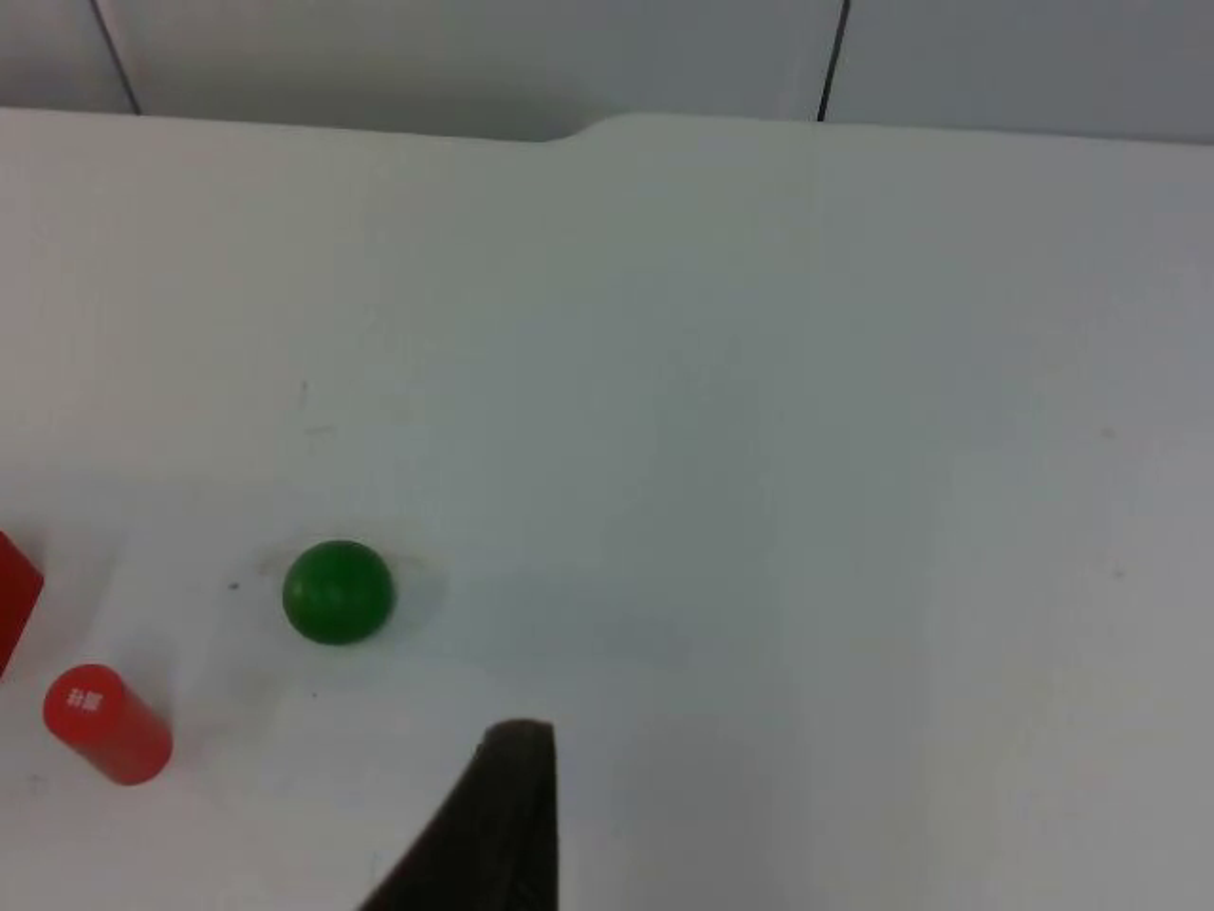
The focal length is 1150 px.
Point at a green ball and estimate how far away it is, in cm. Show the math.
Location: (338, 596)
Endpoints: (283, 593), (393, 593)
Apparent span = 393 − 283 = 110 px
True span ≈ 4.3 cm
Distance = focal length × true span / apparent span = 1150 × 4.3 / 110 = 45.0 cm
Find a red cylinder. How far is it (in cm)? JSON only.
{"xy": [95, 712], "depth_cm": 41.1}
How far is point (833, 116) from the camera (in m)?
0.652
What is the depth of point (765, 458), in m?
0.540
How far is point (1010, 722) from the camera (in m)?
0.477
